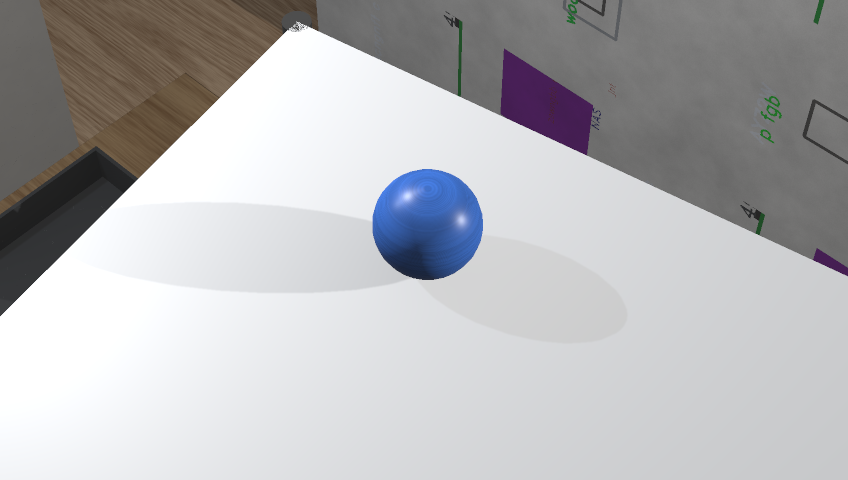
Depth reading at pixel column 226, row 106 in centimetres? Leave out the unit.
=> 60.2
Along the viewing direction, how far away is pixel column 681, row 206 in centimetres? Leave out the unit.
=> 56.9
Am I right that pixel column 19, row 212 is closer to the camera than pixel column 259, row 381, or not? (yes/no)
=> no
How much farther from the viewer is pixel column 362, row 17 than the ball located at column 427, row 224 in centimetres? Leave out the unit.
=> 92.2
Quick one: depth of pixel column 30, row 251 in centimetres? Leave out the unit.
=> 123.8
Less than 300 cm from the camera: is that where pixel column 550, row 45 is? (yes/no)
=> yes
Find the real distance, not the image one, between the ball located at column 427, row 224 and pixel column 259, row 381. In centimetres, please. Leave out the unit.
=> 8.0
